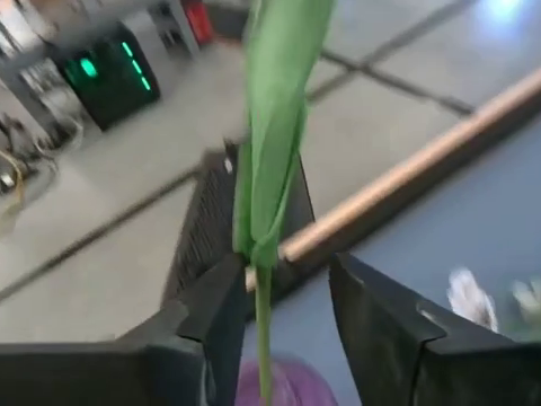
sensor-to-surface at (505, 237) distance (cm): 30.1
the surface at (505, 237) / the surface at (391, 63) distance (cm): 202.6
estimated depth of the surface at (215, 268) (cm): 9.3
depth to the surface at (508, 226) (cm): 30.7
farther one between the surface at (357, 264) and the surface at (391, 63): surface at (391, 63)
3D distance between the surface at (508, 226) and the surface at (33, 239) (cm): 210.0
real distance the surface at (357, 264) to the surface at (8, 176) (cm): 275.9
